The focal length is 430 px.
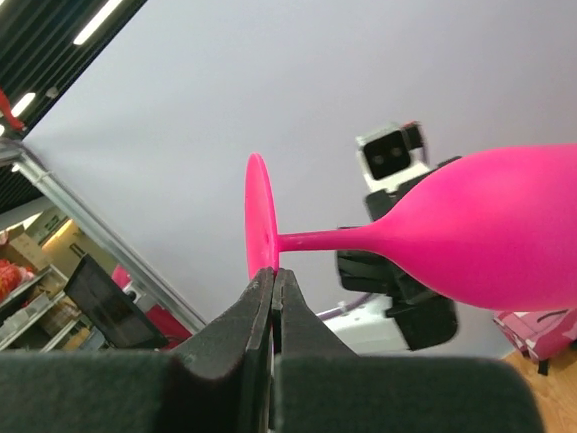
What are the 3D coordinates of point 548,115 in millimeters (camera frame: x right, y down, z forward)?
(464, -180, 757)

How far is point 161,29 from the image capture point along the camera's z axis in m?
0.744

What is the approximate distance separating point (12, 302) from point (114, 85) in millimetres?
4252

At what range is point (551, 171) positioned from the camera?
0.177 m

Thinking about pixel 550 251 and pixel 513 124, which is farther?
pixel 513 124

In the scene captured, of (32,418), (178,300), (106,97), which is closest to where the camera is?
(32,418)

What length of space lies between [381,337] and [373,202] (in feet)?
0.600

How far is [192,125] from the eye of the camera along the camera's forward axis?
0.792 metres

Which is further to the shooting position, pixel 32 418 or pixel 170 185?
pixel 170 185

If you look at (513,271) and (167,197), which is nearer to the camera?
(513,271)

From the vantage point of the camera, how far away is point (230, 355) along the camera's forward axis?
75mm

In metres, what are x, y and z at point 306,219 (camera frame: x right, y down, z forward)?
(0.035, 0.006, 0.836)

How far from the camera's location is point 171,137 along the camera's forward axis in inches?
31.53

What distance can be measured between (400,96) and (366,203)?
17.57 inches

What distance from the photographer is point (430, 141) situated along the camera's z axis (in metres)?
0.781

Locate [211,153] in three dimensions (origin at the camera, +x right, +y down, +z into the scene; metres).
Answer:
(-0.143, -0.117, 0.806)

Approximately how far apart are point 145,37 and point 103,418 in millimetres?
824

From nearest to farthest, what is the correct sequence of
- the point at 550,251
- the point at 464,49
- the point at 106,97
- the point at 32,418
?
1. the point at 32,418
2. the point at 550,251
3. the point at 464,49
4. the point at 106,97

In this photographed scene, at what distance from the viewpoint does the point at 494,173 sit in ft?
0.596

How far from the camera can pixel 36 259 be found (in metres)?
4.407

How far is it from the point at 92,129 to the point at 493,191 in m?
0.787

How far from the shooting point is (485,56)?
0.732m

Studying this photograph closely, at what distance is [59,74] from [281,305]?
4011 mm
